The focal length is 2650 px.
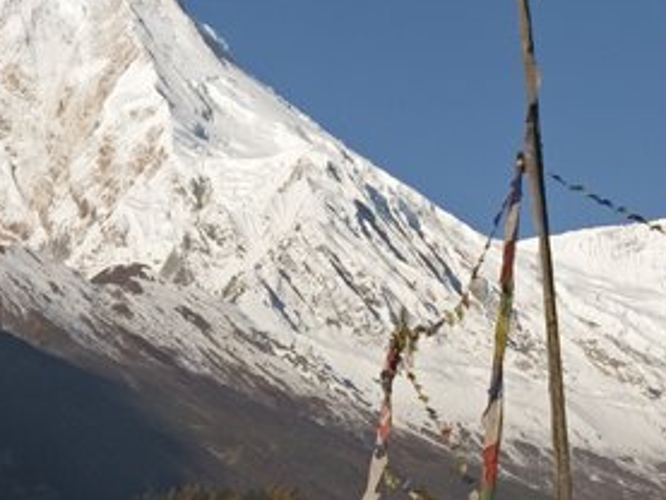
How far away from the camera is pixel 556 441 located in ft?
106

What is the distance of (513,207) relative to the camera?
114 feet

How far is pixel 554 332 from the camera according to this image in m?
34.1

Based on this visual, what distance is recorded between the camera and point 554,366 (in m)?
33.1

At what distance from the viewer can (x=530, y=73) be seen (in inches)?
1328
